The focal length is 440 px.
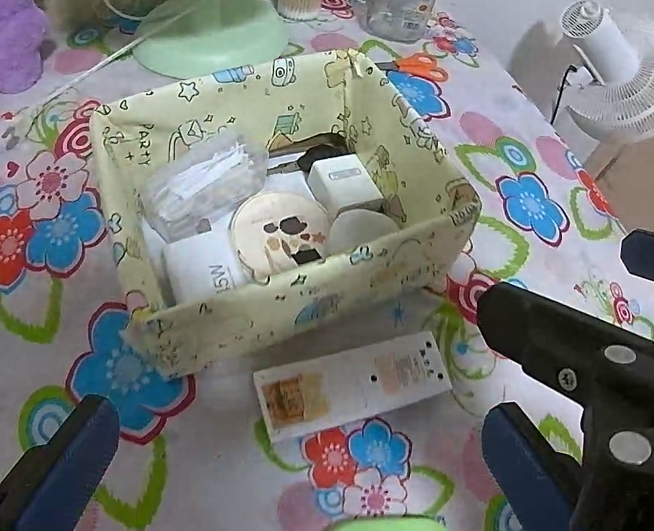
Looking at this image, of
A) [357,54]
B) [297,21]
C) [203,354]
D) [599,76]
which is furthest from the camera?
[599,76]

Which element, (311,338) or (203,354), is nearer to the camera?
(203,354)

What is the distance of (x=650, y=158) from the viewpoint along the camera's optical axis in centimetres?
110.4

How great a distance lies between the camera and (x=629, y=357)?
7.0cm

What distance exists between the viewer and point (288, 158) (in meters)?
0.351

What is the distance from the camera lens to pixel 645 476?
0.044 metres

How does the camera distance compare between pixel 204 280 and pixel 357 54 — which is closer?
pixel 204 280

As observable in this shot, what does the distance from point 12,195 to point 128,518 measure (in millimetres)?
274

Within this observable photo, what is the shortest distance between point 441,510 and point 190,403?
17.5 cm

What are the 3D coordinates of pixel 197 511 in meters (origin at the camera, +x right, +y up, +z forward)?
(-0.074, -0.145, 0.223)

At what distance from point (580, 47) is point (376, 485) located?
75.5 cm

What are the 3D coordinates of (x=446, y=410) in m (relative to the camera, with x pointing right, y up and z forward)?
(0.082, -0.098, 0.282)

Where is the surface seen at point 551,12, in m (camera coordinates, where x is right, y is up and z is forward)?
(0.470, 0.517, 0.711)

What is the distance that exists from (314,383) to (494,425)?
167 millimetres

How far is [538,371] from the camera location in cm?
9.2

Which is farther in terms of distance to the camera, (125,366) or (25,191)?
(25,191)

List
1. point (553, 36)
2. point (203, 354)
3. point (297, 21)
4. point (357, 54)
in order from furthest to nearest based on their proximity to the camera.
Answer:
point (553, 36) → point (297, 21) → point (357, 54) → point (203, 354)

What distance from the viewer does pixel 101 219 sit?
305 millimetres

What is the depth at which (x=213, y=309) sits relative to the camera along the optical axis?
0.622 ft

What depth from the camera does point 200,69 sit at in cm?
39.7

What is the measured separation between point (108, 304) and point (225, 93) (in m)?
0.164

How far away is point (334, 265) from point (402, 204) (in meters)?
0.118

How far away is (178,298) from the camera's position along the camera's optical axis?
25.3cm
